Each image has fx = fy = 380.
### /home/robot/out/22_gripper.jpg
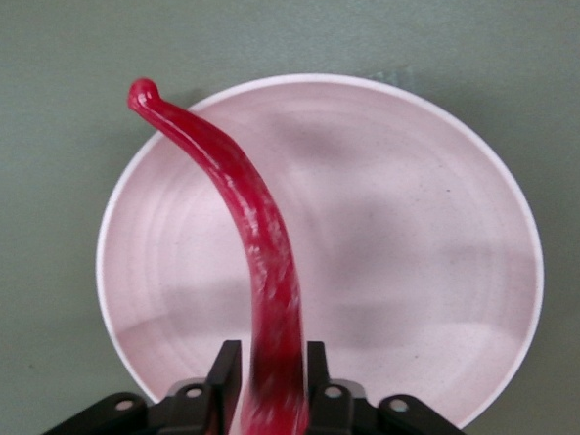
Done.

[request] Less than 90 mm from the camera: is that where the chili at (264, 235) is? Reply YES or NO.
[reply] NO
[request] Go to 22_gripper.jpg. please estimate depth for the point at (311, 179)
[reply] 171 mm
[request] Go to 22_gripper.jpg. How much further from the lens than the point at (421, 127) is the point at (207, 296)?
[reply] 37 mm
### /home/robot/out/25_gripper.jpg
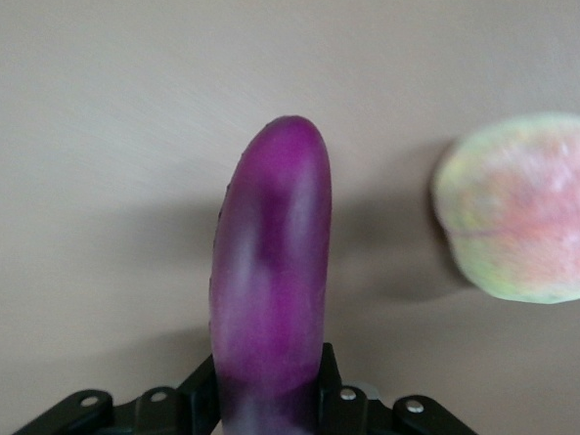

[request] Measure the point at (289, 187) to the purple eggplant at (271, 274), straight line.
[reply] 28 mm
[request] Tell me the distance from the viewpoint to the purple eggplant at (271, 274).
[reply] 117 mm
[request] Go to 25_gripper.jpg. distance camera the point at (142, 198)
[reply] 177 mm
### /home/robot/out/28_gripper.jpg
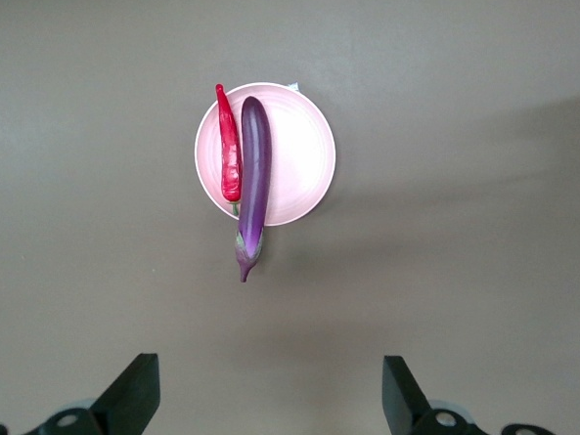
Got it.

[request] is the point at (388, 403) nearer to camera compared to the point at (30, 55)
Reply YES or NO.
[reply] YES
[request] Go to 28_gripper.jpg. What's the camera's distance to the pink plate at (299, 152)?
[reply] 537 mm
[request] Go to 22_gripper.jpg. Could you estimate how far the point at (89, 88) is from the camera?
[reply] 174 mm
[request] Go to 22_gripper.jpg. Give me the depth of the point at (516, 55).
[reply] 155 mm
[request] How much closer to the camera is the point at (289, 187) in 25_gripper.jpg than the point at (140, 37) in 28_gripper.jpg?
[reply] 411 mm
